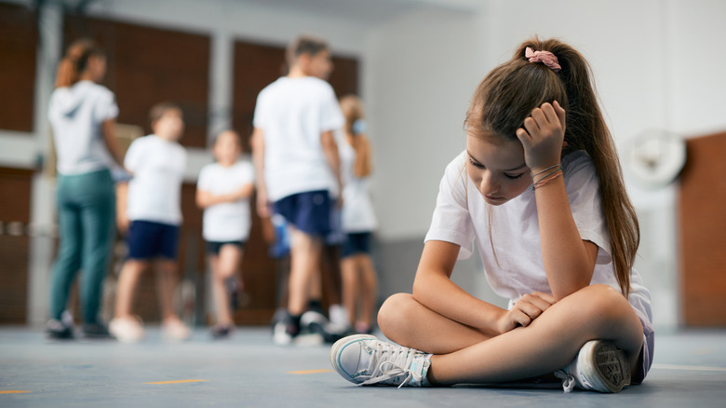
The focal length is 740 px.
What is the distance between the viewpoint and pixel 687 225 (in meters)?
6.04

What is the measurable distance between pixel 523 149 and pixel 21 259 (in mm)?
6649

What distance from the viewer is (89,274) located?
319 centimetres

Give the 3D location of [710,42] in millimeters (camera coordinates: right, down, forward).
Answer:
(2752, -1278, 5836)

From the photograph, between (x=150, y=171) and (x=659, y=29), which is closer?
(x=150, y=171)

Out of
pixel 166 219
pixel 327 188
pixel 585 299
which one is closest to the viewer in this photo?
pixel 585 299

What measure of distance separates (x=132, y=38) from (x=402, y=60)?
326cm

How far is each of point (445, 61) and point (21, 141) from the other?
15.3ft

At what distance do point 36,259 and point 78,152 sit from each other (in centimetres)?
407

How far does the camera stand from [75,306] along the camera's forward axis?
6.75m

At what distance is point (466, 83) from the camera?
27.1 ft

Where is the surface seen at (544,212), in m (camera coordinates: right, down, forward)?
(0.28, 0.01, 1.14)

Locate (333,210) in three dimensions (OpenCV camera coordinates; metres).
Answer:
(-0.13, 0.03, 3.25)

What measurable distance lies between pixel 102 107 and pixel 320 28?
20.4ft

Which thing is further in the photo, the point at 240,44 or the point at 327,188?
the point at 240,44

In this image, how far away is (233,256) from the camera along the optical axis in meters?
4.03

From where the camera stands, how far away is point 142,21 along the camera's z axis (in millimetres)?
8234

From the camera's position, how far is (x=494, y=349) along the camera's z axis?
1170 millimetres

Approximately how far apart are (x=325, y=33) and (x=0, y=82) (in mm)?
3795

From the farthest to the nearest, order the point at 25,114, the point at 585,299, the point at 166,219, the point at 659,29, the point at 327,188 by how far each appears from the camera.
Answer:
the point at 25,114
the point at 659,29
the point at 166,219
the point at 327,188
the point at 585,299

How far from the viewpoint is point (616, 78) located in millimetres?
6543

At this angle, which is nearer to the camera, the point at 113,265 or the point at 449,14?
the point at 113,265

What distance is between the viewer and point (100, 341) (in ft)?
10.6
